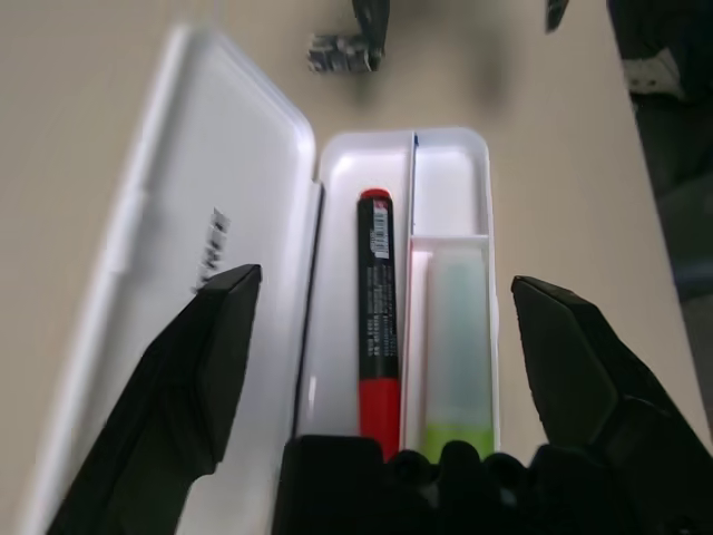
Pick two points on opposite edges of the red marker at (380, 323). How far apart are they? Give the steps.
Real size ≈ 1.6 cm
Endpoints: (359, 323), (396, 323)
Size in the image = 396 - 359 = 37 px
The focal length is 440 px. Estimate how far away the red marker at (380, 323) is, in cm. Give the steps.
Depth = focal length · real size / size in the image = 440 · 1.6 / 37 = 19.0 cm
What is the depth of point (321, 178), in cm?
23.7
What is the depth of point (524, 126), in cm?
23.4
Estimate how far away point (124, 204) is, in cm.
14.0
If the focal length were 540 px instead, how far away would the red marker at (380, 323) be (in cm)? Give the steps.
Depth = focal length · real size / size in the image = 540 · 1.6 / 37 = 23.4 cm
